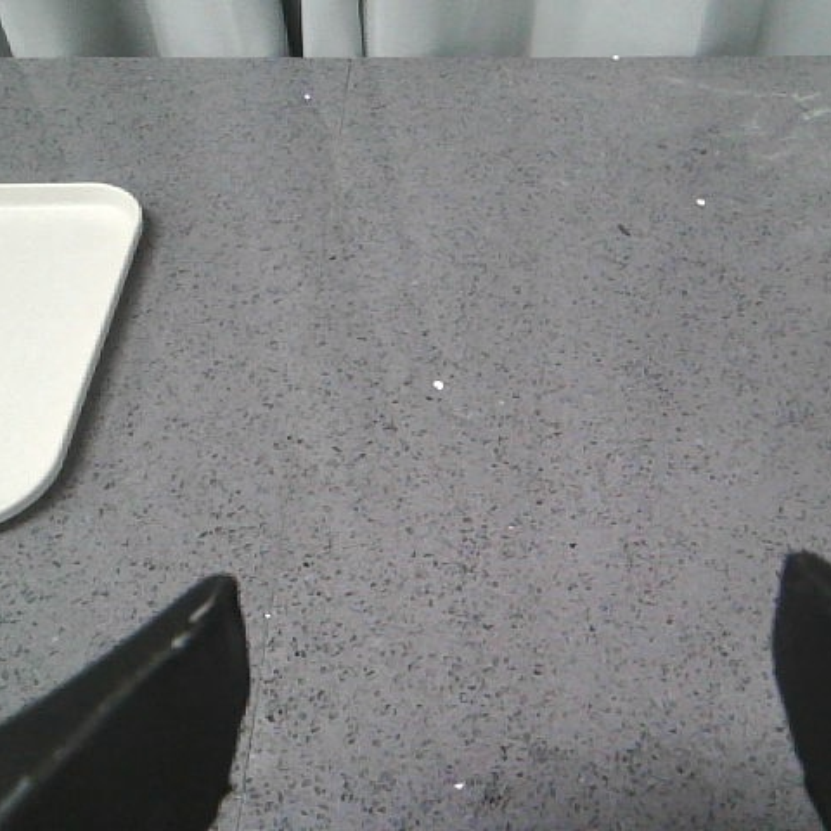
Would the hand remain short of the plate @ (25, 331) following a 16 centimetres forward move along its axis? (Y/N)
Y
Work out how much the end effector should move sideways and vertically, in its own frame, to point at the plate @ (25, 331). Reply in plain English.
Move the gripper 23.4 centimetres left and 4.5 centimetres down.
